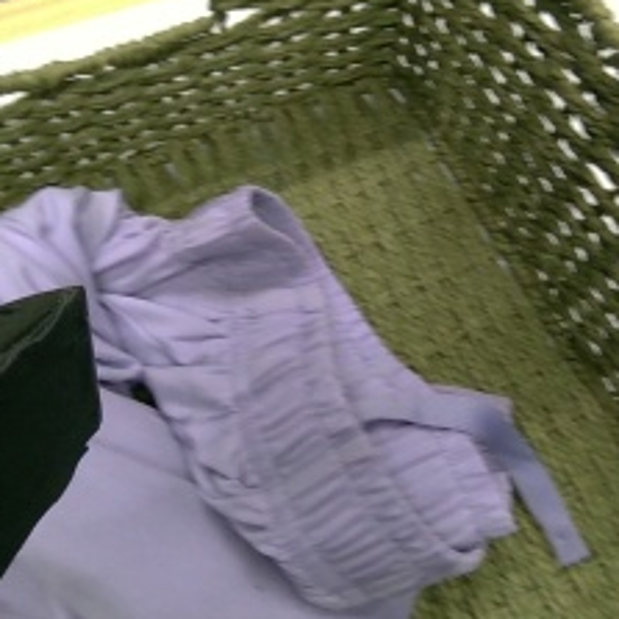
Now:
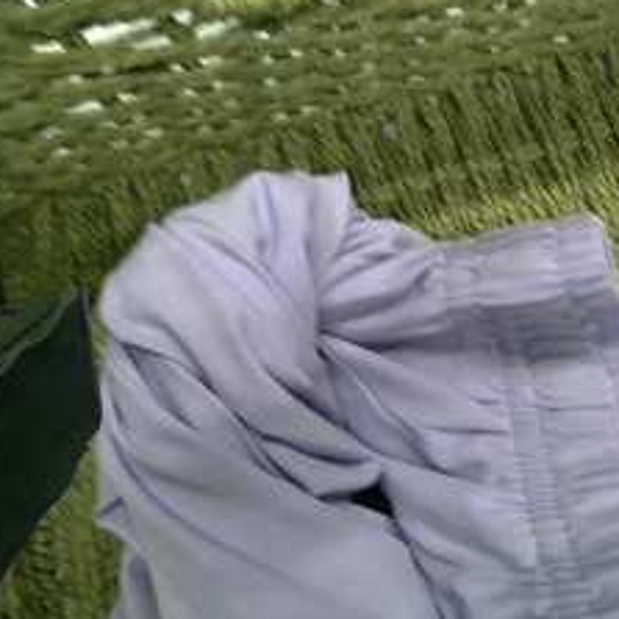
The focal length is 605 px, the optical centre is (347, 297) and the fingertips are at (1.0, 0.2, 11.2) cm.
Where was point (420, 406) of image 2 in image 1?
[168, 326]
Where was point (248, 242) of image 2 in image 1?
[34, 226]
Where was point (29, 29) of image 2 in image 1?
out of view
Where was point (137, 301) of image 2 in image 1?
out of view
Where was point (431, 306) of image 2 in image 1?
[161, 256]
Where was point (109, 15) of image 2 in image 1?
out of view
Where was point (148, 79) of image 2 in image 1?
out of view
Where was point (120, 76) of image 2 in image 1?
out of view
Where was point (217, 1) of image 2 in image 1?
[4, 81]
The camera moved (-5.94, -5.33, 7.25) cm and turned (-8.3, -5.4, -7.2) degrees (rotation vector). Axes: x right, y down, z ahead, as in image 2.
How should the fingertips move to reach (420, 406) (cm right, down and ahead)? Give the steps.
Match in image 1: (168, 326)
Lens distortion: small
Without the rotation = (168, 326) rotated by (8.3, 5.4, 7.2) degrees = (231, 220)
Parallax in x = 231 - 420 = -189 px
Pixels from centre = 231 - 347 = -116 px
Depth = (focal length × move right - pixels from centre × move ahead) / parallax = (605 × (-5.94) - (-116) × 7.25) / (-189) = (-3593.7 - (-841)) / (-189) = -2752.7 / (-189) = 14.6 cm
Right of the camera = (x - centre x) × depth / focal length = (420 - 347) × 14.6 / 605 = 1.8 cm
Down from the camera = (y - centre y) × depth / focal length = (406 - 297) × 14.6 / 605 = 2.6 cm
Offset = (right, down, depth) - fingertips = (1.8, 2.6, 14.6) - (1.0, 0.2, 11.2) = (0.8, 2.4, 3.4) cm
Would closing now pinch that exact spot? no
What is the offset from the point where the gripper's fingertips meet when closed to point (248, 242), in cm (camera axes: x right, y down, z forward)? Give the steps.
Match in image 1: (34, 226)
Lens distortion: small
Without the rotation = (34, 226) rotated by (8.3, 5.4, 7.2) degrees = (111, 105)
Parallax in x = 111 - 248 = -137 px
Pixels from centre = 111 - 347 = -236 px
Depth = (focal length × move right - pixels from centre × move ahead) / parallax = (605 × (-5.94) - (-236) × 7.25) / (-137) = (-3593.7 - (-1711)) / (-137) = -1882.7 / (-137) = 13.7 cm
Right of the camera = (x - centre x) × depth / focal length = (248 - 347) × 13.7 / 605 = -2.2 cm
Down from the camera = (y - centre y) × depth / focal length = (242 - 297) × 13.7 / 605 = -1.2 cm
Offset = (right, down, depth) - fingertips = (-2.2, -1.2, 13.7) - (1.0, 0.2, 11.2) = (-3.2, -1.4, 2.5) cm
Would closing now pinch that exact spot? no
